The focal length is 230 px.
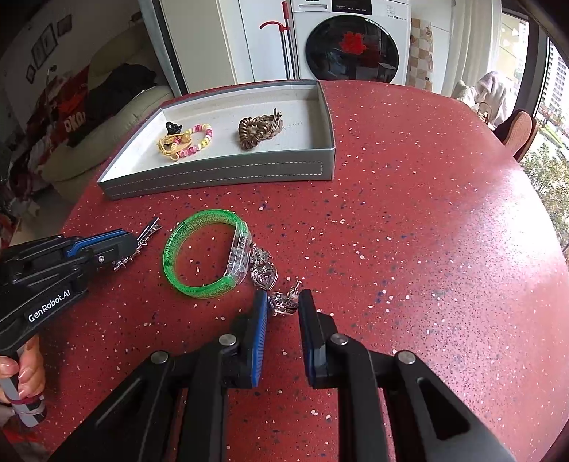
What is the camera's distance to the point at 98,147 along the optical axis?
0.716 m

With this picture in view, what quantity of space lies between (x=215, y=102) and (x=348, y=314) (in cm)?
37.2

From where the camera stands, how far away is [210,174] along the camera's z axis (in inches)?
8.00

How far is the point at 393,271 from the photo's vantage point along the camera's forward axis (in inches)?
5.79

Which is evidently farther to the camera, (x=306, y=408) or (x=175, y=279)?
(x=175, y=279)

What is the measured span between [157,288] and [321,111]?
11.27 inches

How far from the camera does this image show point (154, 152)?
284 mm

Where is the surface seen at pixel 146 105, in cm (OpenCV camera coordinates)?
(-59.9, -56.2, 73.2)

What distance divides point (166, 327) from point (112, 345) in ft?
0.207

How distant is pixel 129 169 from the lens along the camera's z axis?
269 mm

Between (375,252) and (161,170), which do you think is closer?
(375,252)

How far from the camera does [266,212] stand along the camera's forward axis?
0.624ft

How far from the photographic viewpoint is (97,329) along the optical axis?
0.138m

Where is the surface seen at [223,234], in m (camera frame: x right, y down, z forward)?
(-0.050, 0.003, 0.182)

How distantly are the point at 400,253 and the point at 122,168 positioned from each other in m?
0.355

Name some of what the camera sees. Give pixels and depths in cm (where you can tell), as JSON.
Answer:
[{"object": "green bangle", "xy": [204, 258]}, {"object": "heart-charm chain", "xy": [283, 304]}, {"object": "grey tray", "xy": [221, 174], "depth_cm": 20.3}]

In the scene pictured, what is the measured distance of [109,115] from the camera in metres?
0.774

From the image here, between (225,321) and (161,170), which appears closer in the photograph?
(225,321)
